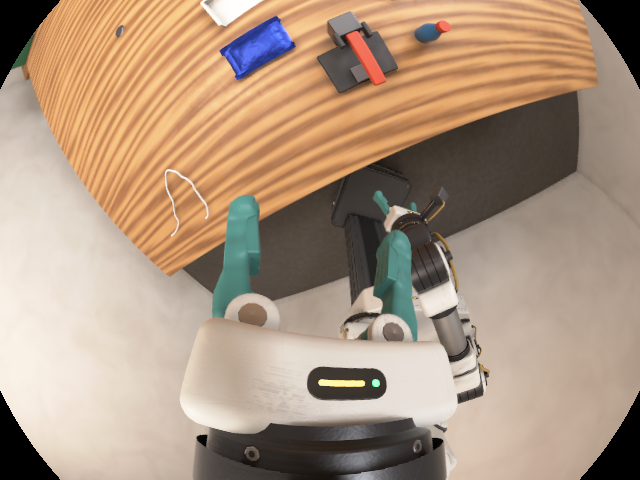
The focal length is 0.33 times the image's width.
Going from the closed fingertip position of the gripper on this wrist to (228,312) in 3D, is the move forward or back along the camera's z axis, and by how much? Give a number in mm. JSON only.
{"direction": "back", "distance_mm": 63}

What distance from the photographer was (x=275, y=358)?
0.133ft

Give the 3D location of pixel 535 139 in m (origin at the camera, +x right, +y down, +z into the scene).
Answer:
(1.841, -0.859, 0.993)

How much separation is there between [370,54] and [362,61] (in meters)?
0.025

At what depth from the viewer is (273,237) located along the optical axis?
1773mm

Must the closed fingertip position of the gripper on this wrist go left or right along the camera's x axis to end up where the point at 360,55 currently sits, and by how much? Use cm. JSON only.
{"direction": "right", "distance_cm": 8.3}

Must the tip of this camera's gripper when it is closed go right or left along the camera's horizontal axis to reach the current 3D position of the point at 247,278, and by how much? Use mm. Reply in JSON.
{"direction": "left", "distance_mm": 28}

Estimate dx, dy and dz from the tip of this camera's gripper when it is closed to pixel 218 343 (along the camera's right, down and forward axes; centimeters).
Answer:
(-2.4, 3.0, -8.4)

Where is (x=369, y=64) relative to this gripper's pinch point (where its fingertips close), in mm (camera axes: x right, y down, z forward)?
(102, -360, 209)

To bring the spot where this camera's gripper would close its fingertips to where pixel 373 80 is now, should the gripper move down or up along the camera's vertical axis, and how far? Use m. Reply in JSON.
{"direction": "up", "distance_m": 0.333}

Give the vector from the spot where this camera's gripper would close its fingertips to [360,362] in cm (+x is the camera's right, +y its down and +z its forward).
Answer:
(0.8, 3.7, -7.8)

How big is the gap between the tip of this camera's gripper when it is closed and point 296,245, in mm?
1713

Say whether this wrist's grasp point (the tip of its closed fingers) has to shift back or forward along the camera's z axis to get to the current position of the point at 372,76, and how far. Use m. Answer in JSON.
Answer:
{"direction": "forward", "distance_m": 0.227}

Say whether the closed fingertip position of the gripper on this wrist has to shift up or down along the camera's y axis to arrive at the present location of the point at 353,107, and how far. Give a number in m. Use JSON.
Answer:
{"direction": "up", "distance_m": 0.352}

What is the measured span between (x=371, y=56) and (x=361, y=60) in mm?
24

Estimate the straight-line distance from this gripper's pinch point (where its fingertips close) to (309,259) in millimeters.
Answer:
1817

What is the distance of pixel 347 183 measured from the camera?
1.181 metres

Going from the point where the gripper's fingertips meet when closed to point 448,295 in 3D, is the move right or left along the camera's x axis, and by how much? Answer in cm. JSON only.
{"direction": "right", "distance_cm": 18.3}

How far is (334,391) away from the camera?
3.7 cm

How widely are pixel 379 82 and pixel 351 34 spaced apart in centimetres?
12.5
